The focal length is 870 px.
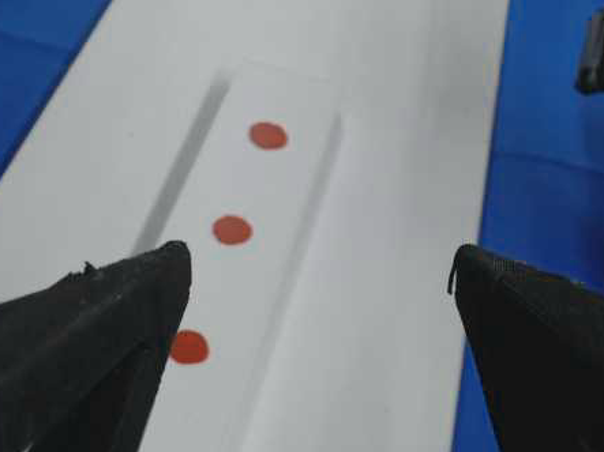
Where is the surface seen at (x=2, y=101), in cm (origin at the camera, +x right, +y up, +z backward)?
(-15.8, 6.6, -45.9)

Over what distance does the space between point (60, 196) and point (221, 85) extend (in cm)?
11.5

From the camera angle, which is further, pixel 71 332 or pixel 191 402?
pixel 191 402

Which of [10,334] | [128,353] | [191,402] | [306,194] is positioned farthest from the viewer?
[306,194]

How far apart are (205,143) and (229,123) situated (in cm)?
2.0

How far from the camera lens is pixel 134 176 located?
43.7cm

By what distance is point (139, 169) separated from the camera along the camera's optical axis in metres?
0.44

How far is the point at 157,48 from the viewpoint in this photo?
497mm

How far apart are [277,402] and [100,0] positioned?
28.0cm

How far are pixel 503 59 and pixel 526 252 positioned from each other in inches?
5.88

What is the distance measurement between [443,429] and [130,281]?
0.26m

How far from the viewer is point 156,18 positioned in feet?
1.69

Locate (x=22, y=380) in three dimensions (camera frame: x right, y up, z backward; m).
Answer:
(-0.031, -0.017, -0.097)

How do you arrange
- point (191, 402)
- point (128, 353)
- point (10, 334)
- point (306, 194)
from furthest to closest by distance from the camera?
point (306, 194) → point (191, 402) → point (128, 353) → point (10, 334)

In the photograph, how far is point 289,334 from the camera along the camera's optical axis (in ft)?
1.28

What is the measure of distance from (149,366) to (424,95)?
381 mm

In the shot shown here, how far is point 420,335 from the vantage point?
399 millimetres

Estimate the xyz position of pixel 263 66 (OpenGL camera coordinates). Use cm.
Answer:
(-2.1, 8.8, -47.9)

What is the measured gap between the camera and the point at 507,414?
0.446 feet

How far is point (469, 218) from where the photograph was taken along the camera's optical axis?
446 mm

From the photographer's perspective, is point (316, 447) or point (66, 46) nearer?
point (316, 447)

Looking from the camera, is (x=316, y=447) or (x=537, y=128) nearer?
(x=316, y=447)

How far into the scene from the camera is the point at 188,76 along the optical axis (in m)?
0.49
